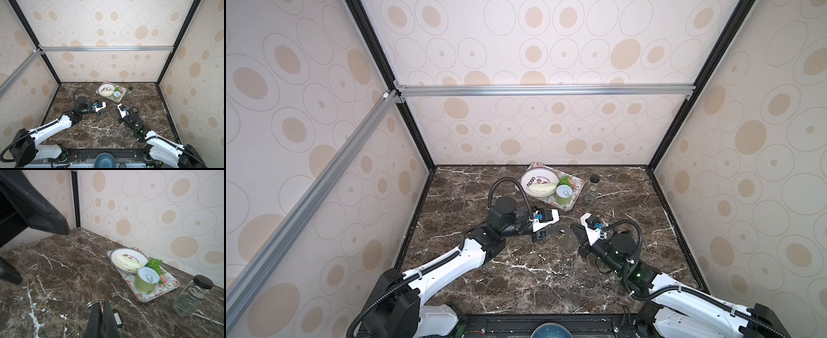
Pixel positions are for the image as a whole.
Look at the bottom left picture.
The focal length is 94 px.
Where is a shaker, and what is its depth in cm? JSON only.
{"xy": [190, 297], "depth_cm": 26.6}
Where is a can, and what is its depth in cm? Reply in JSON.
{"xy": [146, 281], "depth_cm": 31.6}
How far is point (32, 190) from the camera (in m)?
0.06
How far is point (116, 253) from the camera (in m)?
0.51
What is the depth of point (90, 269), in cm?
43.5
